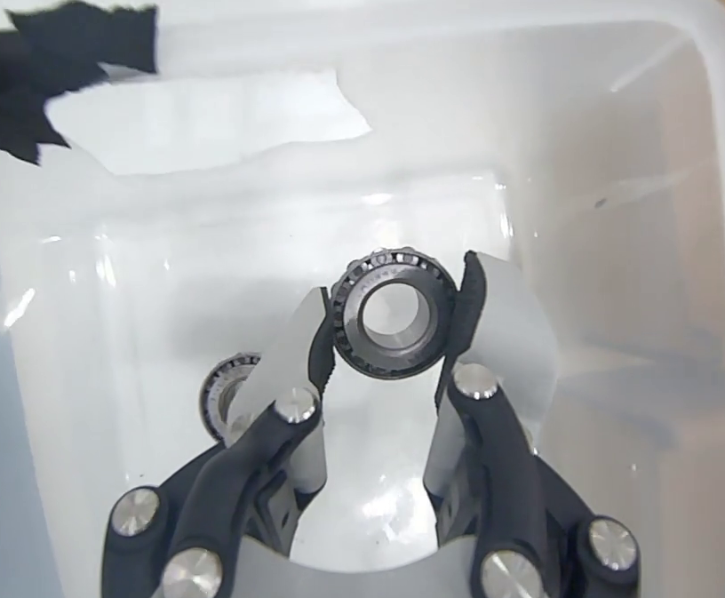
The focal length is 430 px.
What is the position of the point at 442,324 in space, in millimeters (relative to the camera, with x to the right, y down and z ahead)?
(21, 7, 116)

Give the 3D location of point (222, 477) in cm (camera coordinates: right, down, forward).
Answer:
(-2.4, 3.1, 7.4)

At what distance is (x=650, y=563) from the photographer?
0.117 m

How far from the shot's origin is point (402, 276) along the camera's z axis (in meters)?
0.113

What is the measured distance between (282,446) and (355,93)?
0.078 meters

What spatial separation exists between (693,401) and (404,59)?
0.100 m

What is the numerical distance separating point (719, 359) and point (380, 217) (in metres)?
0.120

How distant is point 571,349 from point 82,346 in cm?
19.1

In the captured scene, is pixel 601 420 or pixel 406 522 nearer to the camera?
pixel 601 420

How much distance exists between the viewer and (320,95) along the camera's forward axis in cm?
9.6

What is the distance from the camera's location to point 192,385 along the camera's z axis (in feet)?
0.572

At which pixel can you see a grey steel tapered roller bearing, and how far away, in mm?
[394,362], 118 mm

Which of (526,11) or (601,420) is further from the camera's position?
(601,420)

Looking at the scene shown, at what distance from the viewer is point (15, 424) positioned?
6.87 inches

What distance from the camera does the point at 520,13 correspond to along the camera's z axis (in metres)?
0.078

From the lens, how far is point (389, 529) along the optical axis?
18.0 centimetres

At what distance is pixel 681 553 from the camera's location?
0.337 feet

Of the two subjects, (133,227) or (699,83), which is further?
(133,227)
